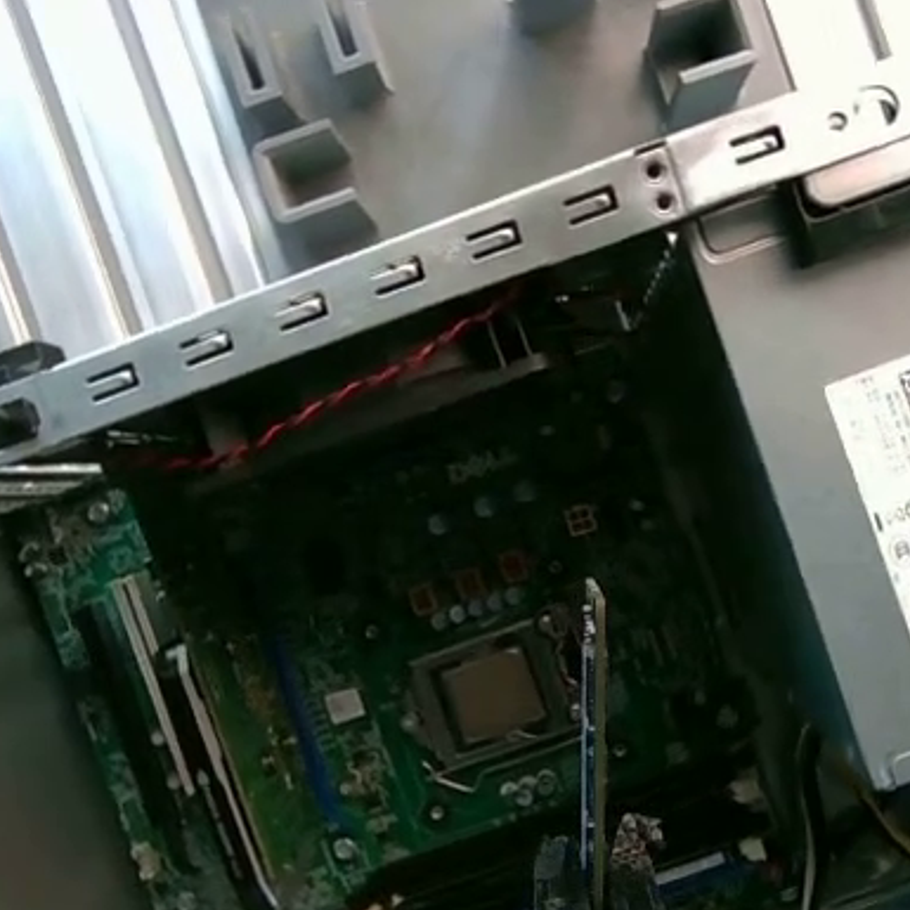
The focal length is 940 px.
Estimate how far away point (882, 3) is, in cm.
36.3
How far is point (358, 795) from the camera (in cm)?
36.3
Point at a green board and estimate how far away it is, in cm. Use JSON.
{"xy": [334, 582], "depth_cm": 36.0}
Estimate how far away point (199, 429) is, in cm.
22.0
